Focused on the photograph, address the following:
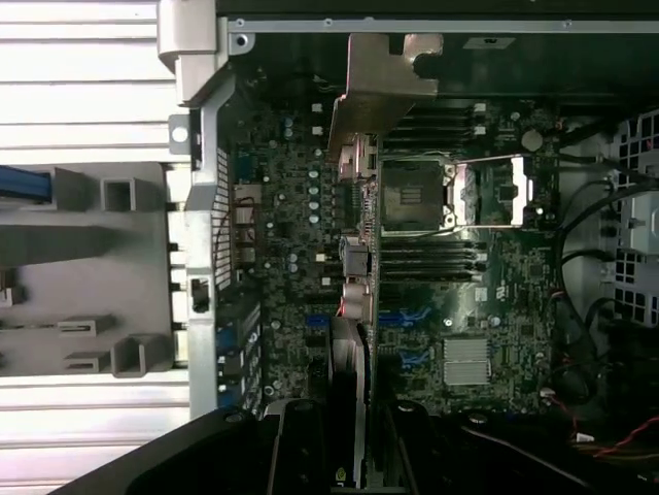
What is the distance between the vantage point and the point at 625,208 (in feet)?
1.03

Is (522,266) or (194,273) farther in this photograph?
(522,266)

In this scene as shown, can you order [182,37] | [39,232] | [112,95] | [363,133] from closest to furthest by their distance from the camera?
[363,133] < [182,37] < [39,232] < [112,95]

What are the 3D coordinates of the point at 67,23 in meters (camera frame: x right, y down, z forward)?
(-0.252, -0.221, 0.386)

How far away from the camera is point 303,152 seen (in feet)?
1.24

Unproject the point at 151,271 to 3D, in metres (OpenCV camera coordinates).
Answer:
(-0.175, 0.019, 0.400)

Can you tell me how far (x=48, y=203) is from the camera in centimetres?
35.8

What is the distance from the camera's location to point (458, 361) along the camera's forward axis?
388 millimetres

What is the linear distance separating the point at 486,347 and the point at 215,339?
0.27 meters

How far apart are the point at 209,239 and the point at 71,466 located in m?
0.35

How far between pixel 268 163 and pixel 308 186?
0.04 m

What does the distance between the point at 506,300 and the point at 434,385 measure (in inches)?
4.24

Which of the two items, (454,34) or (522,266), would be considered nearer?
(454,34)

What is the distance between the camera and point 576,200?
1.289 feet

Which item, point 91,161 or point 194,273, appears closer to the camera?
point 194,273

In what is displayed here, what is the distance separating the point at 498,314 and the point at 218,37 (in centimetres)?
33.3

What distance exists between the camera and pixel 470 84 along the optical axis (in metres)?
0.35

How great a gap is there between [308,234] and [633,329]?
0.940 feet

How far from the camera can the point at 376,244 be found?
5.36 inches

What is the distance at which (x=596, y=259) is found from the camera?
0.40 m

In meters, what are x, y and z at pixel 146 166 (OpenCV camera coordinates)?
(-0.178, -0.084, 0.394)

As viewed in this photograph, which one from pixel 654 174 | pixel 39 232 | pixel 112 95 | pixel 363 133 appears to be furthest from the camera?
pixel 112 95

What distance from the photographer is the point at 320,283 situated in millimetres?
387
